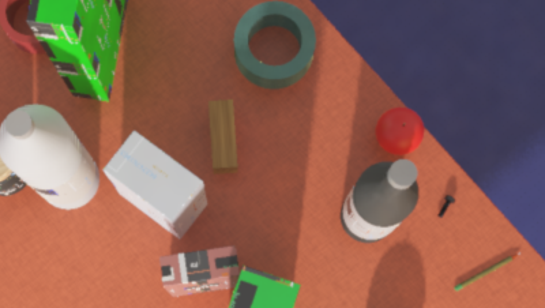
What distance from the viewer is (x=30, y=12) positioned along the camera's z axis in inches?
41.91

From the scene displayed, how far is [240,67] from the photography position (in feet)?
4.440

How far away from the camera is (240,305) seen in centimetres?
109.6

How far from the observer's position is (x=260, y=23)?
1.365m

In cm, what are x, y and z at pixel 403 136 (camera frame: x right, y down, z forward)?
(17.7, -2.2, 129.8)

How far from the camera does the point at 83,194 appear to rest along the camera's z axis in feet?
4.183

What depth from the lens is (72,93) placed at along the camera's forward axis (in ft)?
4.396

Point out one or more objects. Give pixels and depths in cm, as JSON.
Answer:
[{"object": "box", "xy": [200, 270], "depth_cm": 113.9}]

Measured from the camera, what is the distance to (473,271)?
131.9 cm

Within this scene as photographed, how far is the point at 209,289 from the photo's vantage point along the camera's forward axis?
127.1cm
